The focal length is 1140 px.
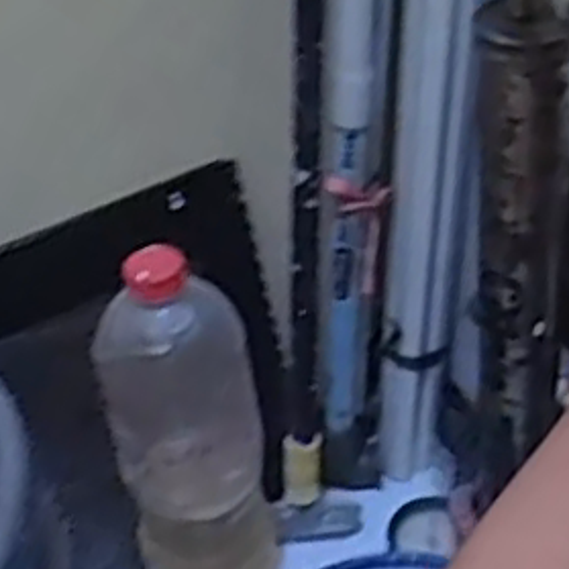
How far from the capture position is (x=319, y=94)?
0.677 m

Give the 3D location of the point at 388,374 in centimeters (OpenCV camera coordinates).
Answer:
(7.9, 6.8, 87.0)

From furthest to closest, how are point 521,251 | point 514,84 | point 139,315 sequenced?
point 139,315, point 521,251, point 514,84

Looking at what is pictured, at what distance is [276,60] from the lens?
0.692 m

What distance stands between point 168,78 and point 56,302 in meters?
0.153

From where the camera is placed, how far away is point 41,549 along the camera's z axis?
532mm

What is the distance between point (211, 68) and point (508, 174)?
0.969 feet

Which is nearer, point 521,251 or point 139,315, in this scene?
point 521,251

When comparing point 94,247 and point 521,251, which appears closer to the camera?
point 521,251

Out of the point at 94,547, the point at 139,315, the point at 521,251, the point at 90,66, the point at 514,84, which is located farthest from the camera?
the point at 94,547

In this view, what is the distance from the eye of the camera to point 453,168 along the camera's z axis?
75.9 centimetres

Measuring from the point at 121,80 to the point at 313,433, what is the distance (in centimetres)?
28.0

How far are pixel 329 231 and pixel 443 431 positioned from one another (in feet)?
0.769

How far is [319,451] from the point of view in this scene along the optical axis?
81.7 cm

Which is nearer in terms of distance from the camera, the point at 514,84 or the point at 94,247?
the point at 514,84

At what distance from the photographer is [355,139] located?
70.8 cm

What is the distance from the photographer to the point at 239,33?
0.678 m

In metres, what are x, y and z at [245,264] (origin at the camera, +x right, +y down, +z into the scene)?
(-0.026, -0.014, 0.781)

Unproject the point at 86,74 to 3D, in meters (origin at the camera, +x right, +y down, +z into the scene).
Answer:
(-0.118, -0.126, 0.703)

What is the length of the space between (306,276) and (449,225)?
110mm

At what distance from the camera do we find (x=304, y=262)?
29.14 inches

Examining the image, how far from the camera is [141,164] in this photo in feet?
2.442

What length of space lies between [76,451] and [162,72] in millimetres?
255
